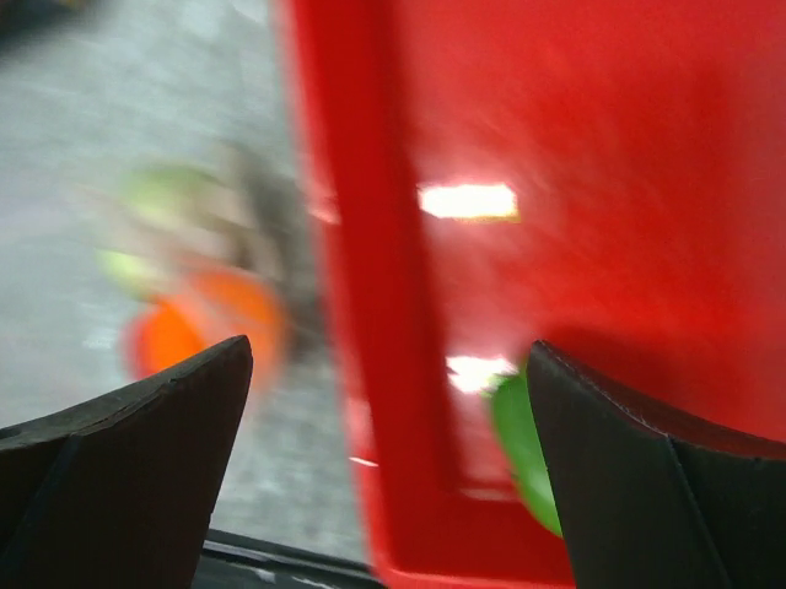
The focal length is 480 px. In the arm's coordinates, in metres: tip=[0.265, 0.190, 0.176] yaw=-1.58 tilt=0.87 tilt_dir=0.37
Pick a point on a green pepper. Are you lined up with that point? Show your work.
Green pepper: at (511, 410)
Where the gripper would land if lowered vertically: (503, 302)
Error right in the image ≈ 0.016 m
Error up in the image ≈ -0.050 m
Image right, in the arm's axes = (cos(yaw), sin(yaw)) = (cos(-1.58), sin(-1.58)) = (-0.009, -1.000)
Image up, in the arm's axes = (-sin(yaw), cos(yaw)) = (1.000, -0.009)
Move = error right × image right + error up × image up = 0.016 × (-0.009, -1.000) + (-0.050) × (1.000, -0.009) = (-0.050, -0.016) m
Goal = tip + move = (0.265, 0.190) + (-0.050, -0.016) = (0.215, 0.174) m
Distance to move = √((-0.050)² + (-0.016)²) = 0.052 m
Lined up (within 0.02 m)? 0.052 ≥ 0.02, so no
